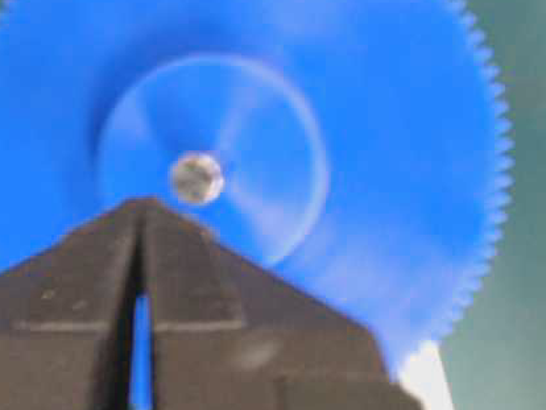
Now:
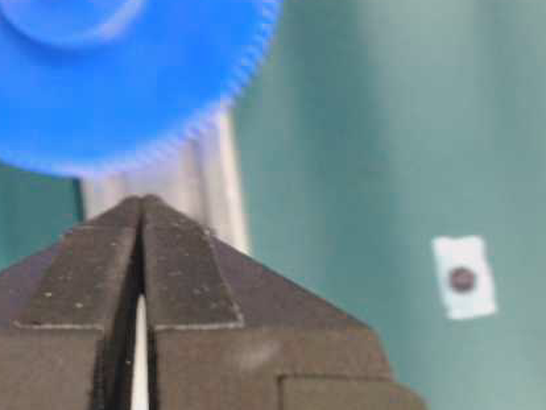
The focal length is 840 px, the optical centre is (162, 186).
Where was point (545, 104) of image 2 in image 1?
out of view
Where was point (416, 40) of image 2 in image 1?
out of view
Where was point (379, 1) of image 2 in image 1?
out of view
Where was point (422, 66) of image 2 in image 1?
out of view
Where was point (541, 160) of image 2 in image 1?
out of view
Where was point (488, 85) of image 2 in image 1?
out of view
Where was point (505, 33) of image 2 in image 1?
out of view
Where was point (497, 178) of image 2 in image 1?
out of view
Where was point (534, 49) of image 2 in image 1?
out of view
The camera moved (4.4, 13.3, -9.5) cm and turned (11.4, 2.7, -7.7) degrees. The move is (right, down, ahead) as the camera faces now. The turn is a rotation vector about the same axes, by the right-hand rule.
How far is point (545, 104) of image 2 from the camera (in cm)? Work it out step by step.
Match in image 1: out of view, so can't triangulate
Depth by eye: about 30.5 cm
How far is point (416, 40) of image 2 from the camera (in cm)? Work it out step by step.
Match in image 1: out of view, so can't triangulate
Depth by eye: about 31.5 cm
